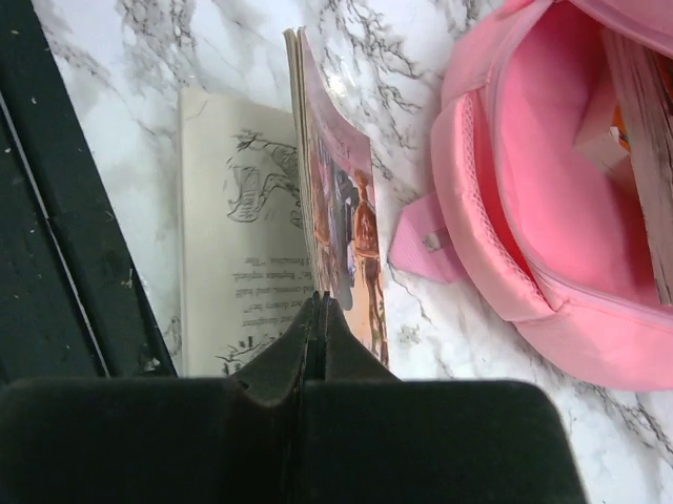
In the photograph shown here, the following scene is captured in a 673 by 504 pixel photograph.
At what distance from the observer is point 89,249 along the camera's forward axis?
230 millimetres

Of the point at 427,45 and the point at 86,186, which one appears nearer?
the point at 86,186

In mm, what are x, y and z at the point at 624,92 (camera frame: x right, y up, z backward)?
(193, 110, -277)

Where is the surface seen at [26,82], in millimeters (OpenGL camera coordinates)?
(-178, 98, -233)

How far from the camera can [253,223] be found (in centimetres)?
24.2

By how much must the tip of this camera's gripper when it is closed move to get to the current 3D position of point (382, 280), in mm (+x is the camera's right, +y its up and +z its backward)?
(33, 3, -108)

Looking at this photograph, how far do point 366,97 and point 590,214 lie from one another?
17.6 cm

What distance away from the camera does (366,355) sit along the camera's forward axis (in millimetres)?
93

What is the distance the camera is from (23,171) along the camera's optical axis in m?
0.226

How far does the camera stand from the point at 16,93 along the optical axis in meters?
0.230

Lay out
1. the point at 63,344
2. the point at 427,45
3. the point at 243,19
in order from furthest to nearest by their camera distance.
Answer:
the point at 427,45 → the point at 243,19 → the point at 63,344

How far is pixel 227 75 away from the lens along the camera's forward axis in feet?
0.871

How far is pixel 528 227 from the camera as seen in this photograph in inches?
9.91

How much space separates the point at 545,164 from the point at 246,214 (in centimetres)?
20.0

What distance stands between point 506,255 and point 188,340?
17.7 centimetres

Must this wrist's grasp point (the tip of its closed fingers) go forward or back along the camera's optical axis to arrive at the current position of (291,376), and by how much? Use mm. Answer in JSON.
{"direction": "back", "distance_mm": 68}

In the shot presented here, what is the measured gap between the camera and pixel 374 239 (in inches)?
9.89

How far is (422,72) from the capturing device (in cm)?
30.7

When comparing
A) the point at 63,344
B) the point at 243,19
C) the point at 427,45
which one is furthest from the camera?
the point at 427,45

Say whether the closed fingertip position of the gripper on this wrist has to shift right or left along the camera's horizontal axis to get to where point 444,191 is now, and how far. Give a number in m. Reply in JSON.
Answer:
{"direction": "right", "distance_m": 0.069}

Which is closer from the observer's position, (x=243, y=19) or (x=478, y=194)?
(x=478, y=194)

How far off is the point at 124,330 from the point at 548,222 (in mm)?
265

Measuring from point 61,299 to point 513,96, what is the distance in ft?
0.994

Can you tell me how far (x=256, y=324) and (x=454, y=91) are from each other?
7.33 inches

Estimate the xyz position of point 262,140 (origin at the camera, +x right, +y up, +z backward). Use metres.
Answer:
(-0.047, 0.069, -0.250)

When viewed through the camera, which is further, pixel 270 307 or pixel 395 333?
pixel 395 333

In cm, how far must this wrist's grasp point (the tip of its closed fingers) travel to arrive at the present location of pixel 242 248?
10.3
